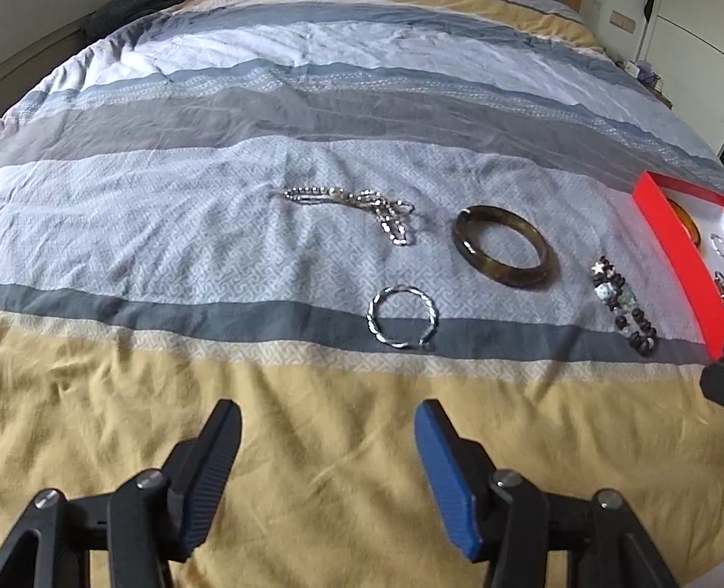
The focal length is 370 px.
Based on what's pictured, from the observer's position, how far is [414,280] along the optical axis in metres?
0.226

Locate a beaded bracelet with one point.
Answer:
(624, 303)

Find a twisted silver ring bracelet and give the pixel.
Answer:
(402, 317)

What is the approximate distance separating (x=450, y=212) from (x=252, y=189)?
0.495 feet

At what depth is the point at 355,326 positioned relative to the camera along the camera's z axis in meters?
0.205

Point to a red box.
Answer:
[680,259]

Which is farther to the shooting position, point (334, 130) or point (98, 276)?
point (334, 130)

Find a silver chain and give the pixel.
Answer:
[352, 200]

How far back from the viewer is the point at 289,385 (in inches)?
7.17

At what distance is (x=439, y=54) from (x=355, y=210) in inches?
19.69

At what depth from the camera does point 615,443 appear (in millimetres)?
168

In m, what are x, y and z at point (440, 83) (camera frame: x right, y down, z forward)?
(0.114, -0.291, 0.450)

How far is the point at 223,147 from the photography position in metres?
0.311

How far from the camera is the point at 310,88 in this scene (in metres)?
0.405

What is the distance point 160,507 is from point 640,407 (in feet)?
0.847

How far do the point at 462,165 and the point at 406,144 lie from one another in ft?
0.177

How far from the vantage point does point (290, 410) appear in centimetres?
17.4

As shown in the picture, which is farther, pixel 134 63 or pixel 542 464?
pixel 134 63

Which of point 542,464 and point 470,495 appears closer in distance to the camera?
point 470,495

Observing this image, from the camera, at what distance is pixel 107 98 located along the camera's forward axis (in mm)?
414

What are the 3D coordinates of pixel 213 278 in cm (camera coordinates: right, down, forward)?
(-9.1, -1.0, 21.8)

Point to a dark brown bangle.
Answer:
[504,244]
